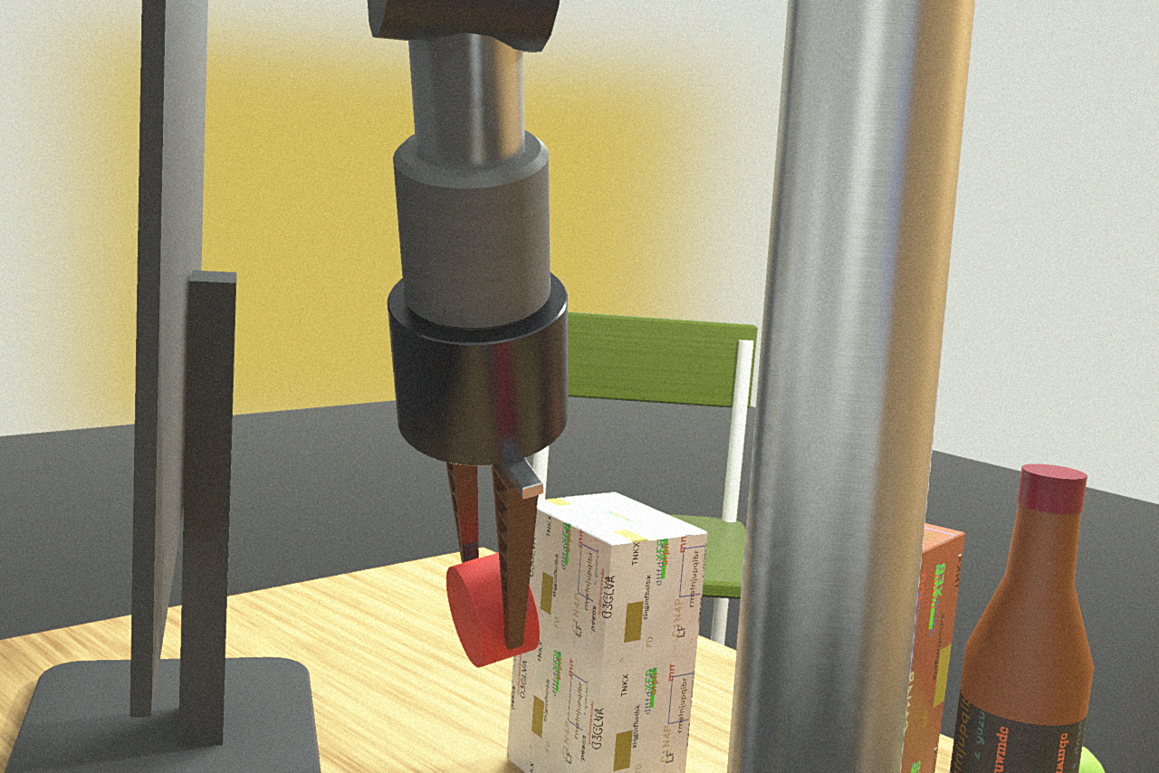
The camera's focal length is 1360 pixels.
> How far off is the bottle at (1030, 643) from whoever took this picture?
644 mm
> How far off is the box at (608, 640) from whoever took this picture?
736 mm
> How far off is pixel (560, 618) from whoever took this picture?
769 mm
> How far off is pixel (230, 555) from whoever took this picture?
3719 mm
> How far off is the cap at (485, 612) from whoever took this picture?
635 mm
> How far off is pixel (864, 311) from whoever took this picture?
305 mm
